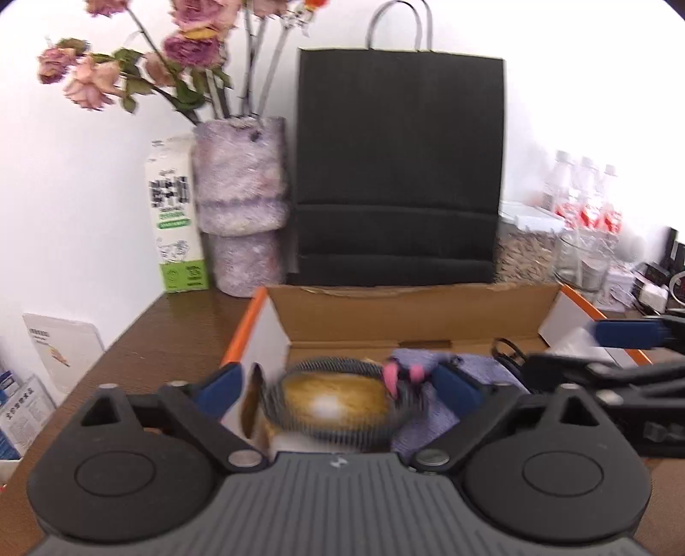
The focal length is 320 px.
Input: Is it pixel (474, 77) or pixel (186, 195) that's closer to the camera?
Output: Pixel (474, 77).
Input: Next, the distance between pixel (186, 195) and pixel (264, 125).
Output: Roughly 0.151 m.
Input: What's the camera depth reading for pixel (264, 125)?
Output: Roughly 0.339 m.
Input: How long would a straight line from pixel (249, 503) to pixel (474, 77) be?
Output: Roughly 0.412 m.
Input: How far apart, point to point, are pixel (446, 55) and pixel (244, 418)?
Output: Roughly 0.416 m.
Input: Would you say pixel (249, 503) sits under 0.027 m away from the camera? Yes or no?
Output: No.
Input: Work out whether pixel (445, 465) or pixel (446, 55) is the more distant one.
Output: Pixel (446, 55).
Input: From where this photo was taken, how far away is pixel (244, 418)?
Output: Roughly 0.187 m.
